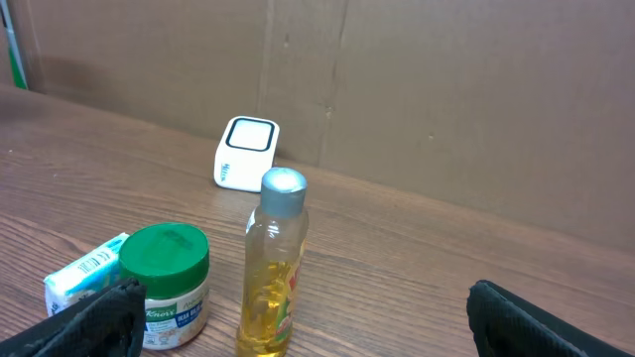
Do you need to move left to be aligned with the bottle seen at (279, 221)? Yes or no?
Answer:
yes
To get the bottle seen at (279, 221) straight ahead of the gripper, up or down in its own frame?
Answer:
down
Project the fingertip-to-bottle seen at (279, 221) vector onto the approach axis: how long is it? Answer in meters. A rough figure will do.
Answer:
0.11 m
